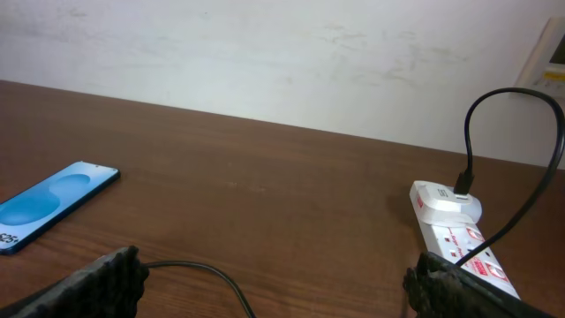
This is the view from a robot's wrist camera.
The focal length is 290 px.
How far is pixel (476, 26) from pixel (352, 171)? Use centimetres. Roughly 33.4 cm in a straight line.
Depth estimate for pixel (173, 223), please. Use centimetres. About 34.0 cm.
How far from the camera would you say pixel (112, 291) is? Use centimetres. Its depth is about 7.9 cm.
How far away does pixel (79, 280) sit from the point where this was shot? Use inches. It's roughly 2.7 in from the lens.
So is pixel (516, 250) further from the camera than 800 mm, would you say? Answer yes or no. No.
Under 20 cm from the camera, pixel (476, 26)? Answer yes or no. No.
